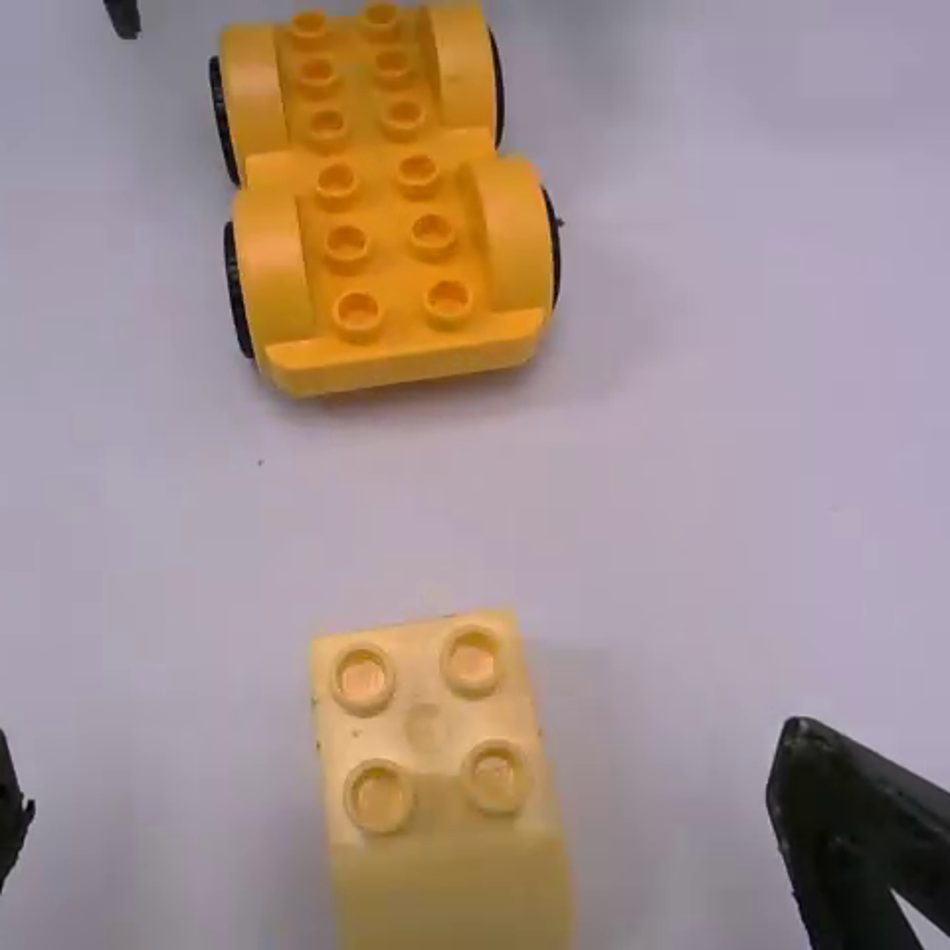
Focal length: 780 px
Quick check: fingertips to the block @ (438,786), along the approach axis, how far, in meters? Around 0.006 meters to go.
